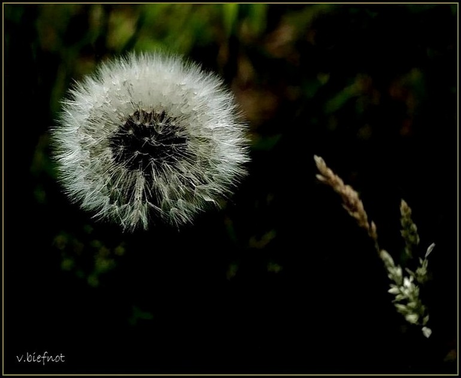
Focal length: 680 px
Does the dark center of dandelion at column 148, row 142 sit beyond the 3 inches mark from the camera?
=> Yep
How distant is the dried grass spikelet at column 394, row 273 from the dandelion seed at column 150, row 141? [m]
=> It's about 0.063 metres.
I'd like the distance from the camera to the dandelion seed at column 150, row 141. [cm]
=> 15.8 centimetres or so.
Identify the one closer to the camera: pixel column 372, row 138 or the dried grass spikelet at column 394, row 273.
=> Looks like the dried grass spikelet at column 394, row 273.
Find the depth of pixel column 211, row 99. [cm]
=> About 16.4 centimetres.
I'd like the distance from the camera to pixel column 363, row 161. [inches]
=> That's 8.2 inches.
